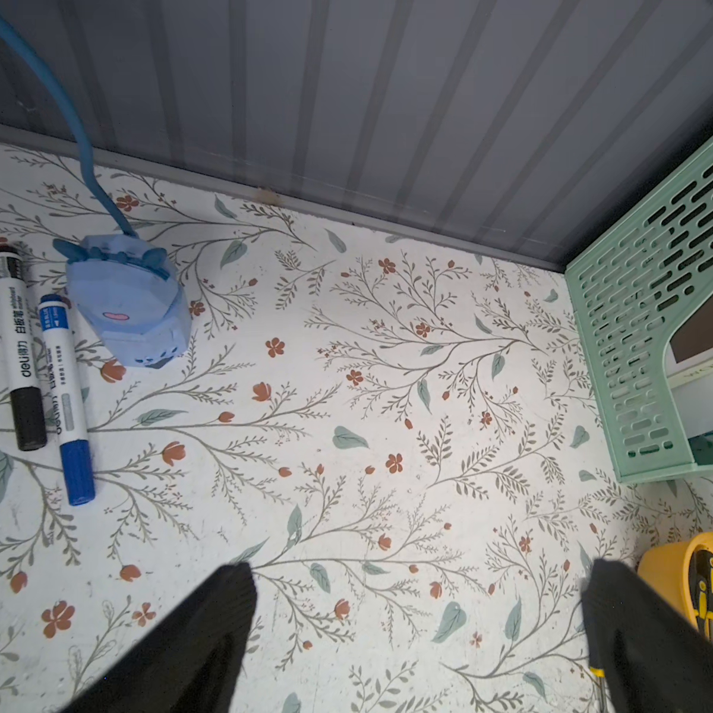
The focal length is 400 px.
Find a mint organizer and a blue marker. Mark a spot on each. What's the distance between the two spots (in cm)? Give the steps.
Mint organizer: at (656, 265), depth ≈ 39.9 cm
Blue marker: at (54, 310), depth ≈ 28.1 cm
Gap across the image ≈ 49.8 cm
Depth gap = 39.9 − 28.1 = 11.8 cm
Total distance = √(gap across the image² + depth gap²) = √(49.8² + 11.8²) = 51.2 cm
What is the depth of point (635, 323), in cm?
41.9
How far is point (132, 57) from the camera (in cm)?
31.0
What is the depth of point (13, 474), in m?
0.254
